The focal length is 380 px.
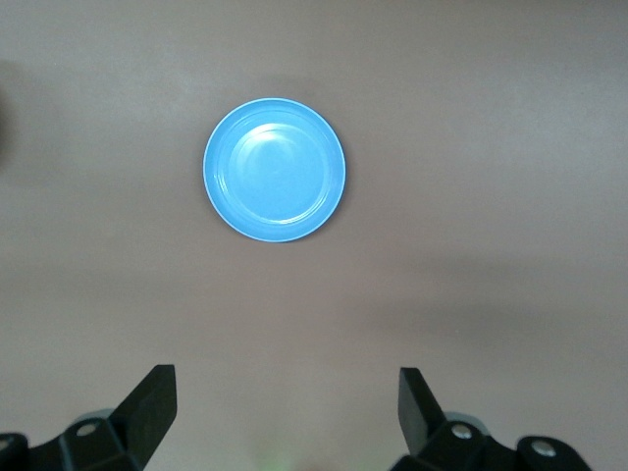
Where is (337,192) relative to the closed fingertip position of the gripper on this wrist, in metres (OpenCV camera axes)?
(0.040, -0.123, 0.377)

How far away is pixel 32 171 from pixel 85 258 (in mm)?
149

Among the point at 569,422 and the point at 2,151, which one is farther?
the point at 569,422

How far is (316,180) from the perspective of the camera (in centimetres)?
54.6

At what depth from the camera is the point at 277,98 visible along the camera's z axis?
514mm

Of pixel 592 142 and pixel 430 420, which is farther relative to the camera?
pixel 592 142

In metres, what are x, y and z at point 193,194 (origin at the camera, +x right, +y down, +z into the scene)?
(-0.182, -0.063, 0.564)

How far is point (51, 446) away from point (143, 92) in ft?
1.757

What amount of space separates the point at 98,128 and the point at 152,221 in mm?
154

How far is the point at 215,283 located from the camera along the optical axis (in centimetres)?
59.1

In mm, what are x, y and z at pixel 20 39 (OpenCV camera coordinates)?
(-414, -276, 527)

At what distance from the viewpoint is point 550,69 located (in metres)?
0.520

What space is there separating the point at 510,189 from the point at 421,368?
30.9 centimetres

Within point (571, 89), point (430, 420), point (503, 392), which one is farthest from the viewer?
point (503, 392)

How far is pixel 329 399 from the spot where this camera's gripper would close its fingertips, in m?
0.509

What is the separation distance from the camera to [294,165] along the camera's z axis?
0.544m

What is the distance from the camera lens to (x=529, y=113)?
0.532m

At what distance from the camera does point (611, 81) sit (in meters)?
0.522

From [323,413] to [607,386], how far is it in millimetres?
464

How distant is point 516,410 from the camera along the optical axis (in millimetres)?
622

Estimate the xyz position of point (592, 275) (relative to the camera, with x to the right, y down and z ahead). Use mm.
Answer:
(421, 58, 575)

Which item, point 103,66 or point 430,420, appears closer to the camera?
point 430,420

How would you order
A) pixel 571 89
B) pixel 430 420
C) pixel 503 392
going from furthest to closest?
pixel 503 392, pixel 571 89, pixel 430 420

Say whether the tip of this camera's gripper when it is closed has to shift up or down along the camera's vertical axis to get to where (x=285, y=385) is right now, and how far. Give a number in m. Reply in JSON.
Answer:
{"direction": "down", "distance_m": 0.184}

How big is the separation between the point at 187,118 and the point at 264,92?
0.116 m

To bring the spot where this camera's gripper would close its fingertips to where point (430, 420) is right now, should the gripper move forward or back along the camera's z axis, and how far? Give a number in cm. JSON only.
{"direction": "back", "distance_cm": 5.1}

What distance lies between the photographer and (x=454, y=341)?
60.0 cm
